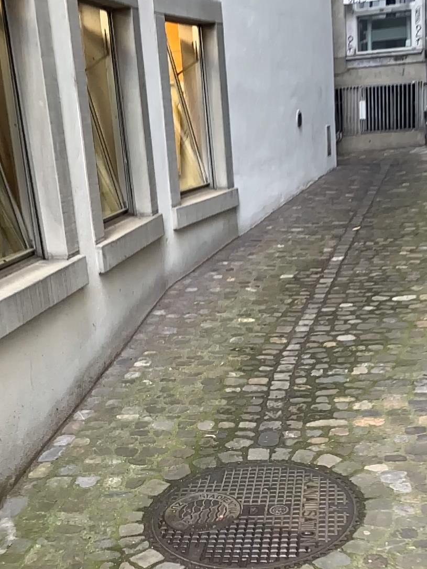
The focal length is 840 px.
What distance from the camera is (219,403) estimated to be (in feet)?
12.1

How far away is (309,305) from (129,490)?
2.16 metres

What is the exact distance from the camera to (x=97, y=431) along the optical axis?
3.53m

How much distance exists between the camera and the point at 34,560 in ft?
8.64

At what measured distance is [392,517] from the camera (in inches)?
105

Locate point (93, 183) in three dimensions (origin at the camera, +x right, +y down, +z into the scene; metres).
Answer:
(-0.58, -0.48, 4.12)

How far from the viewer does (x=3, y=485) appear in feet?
10.1

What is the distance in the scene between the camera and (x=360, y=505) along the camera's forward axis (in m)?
2.76

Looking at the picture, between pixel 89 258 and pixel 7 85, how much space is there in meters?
0.83

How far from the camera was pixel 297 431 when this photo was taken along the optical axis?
336 centimetres

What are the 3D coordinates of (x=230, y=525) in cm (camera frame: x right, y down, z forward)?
(6, 80, 273)

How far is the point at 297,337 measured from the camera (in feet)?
14.5

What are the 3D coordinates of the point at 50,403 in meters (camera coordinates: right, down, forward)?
(-0.70, 0.51, 3.57)

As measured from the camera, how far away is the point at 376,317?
4.57 meters
